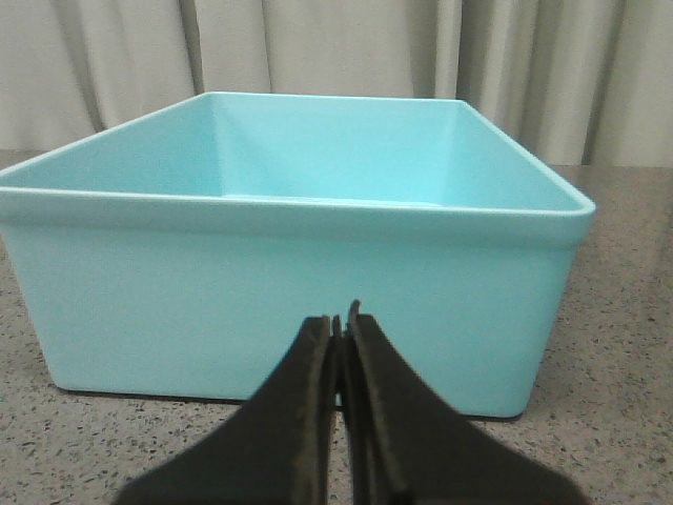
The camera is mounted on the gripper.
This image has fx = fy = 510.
The camera's distance to the point at [565, 42] comes out to 64.6 centimeters.
A straight line from the point at [56, 150] to the point at [236, 318] would be 13.1 centimeters long.
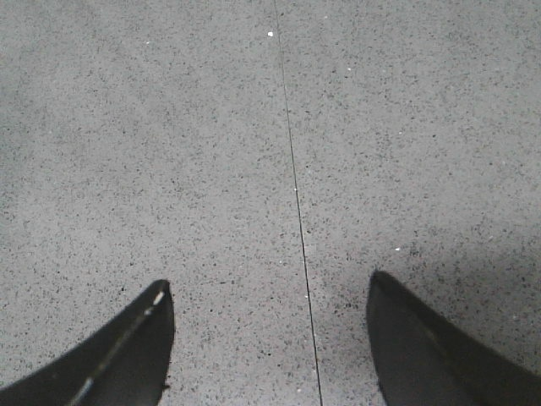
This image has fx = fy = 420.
The camera's distance to the point at [363, 361] comes out to 30.0 centimeters.
A straight line from the point at [317, 74] to the point at [444, 211] would be 17.8 centimeters long.
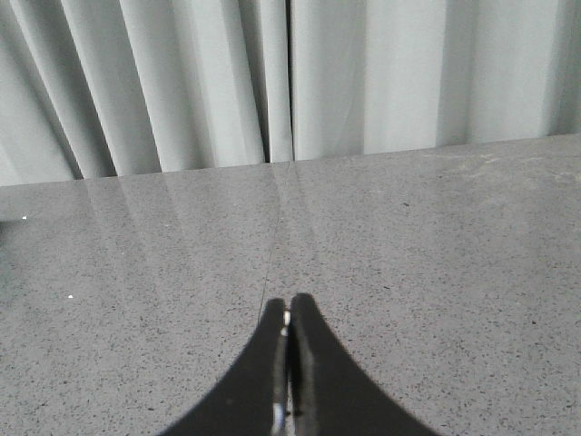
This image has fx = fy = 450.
The camera's distance to the point at [289, 229] comes out to 56.6 centimeters.
A straight line from the point at [289, 229] to the point at [485, 242] would be 22.6 centimeters long.
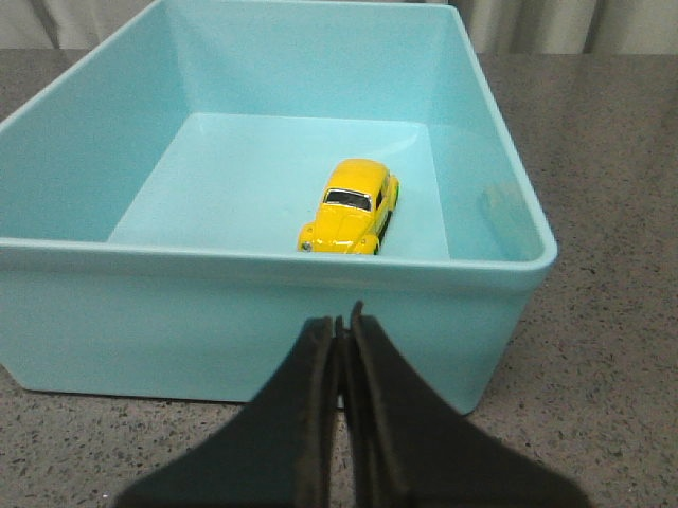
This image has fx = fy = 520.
The camera's distance to the point at [272, 457] comes out to 6.4 centimeters.
A straight line from the point at [638, 382] to the point at [251, 410] would be 24.4 centimeters long.
